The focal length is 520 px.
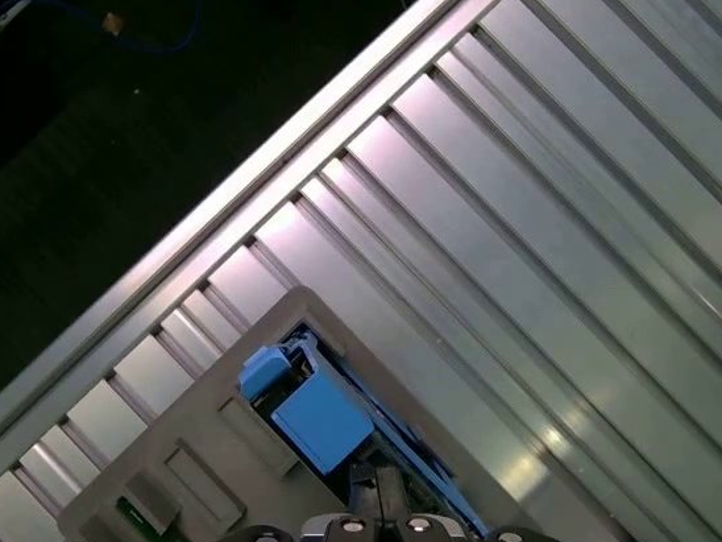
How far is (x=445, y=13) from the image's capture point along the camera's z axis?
34.2 centimetres

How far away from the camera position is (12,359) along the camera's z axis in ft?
3.506

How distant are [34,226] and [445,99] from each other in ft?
3.510

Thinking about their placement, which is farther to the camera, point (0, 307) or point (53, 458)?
point (0, 307)

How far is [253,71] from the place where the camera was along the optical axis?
1133 millimetres

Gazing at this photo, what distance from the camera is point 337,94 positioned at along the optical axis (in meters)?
0.328

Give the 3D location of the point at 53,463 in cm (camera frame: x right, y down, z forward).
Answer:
(-18.7, 11.7, 30.7)

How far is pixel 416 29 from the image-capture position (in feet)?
1.093

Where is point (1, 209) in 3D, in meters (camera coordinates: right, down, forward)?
(-0.775, -0.134, 1.088)

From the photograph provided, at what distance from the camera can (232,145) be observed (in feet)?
3.665

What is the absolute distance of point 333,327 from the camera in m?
0.317

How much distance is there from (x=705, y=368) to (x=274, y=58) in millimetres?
1044

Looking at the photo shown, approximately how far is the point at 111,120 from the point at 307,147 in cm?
97.2

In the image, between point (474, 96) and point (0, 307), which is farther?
point (0, 307)

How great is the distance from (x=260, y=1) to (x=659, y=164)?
1053 mm

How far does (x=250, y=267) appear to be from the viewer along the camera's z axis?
0.321 meters

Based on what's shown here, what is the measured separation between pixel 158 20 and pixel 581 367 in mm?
1176

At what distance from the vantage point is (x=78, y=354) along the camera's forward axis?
1.039 ft

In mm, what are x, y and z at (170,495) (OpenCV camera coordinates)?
(-112, 132, 301)

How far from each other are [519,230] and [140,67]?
1.078m

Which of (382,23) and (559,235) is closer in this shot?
(559,235)
